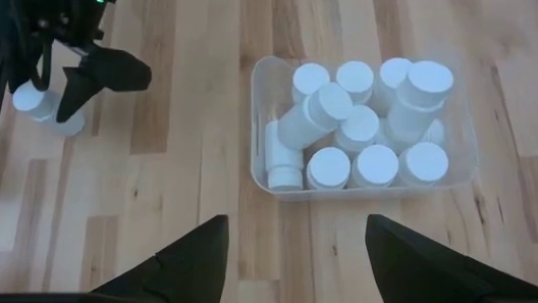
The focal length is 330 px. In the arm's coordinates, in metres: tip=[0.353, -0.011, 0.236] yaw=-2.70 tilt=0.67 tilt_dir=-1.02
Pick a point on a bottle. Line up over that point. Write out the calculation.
Bottle: pixel (328, 167)
Spot straight below the gripper: (296, 259)
Offset right in the image ≈ 0.030 m
Offset up in the image ≈ 0.074 m
Image right, in the arm's axes = (cos(yaw), sin(yaw)) = (cos(-2.70), sin(-2.70)) = (-0.904, -0.427)
Image up, in the arm's axes = (-sin(yaw), cos(yaw)) = (0.427, -0.904)
Move = offset right * image right + offset up * image up = 0.030 * (-0.904, -0.427) + 0.074 * (0.427, -0.904) = (0.004, -0.080) m
New position = tip + move = (0.353, -0.011) + (0.004, -0.080) = (0.357, -0.091) m
Distance to move = sqrt(0.004^2 + (-0.080)^2) = 0.080 m
Lined up before moving (within 0.02 m)? 0.080 >= 0.02, so no
